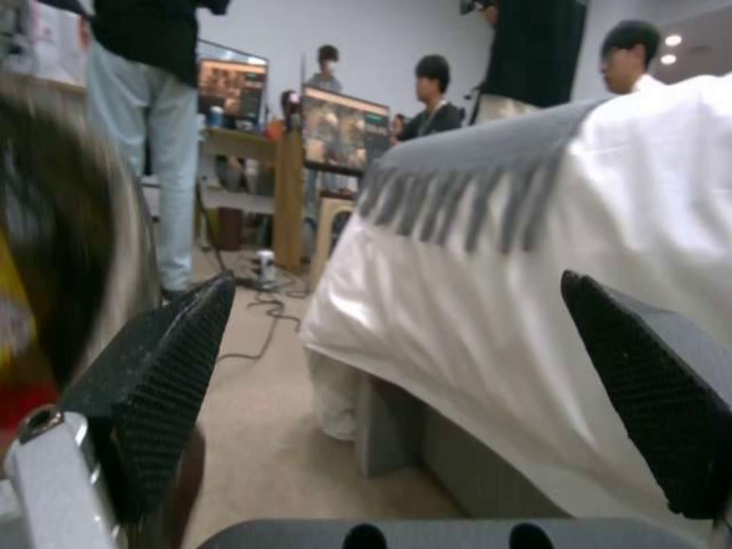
The spot at pixel <279, 425> appears at a camera distance of 0.87 metres.
The distance from the spot at pixel <355, 159> to the spot at pixel <279, 425> is 1.27 metres.
The spot at pixel <217, 203> has a depth from the camera of 2.54 metres.
The additional distance from the camera to the spot at pixel <322, 113>, beyond the spot at pixel <537, 95>, is 0.67 metres.
The segment joining the spot at pixel <217, 203> and the spot at pixel <153, 148> has a length of 1.07 metres.
The spot at pixel <153, 148> appears at a camera distance of 1.48 metres.
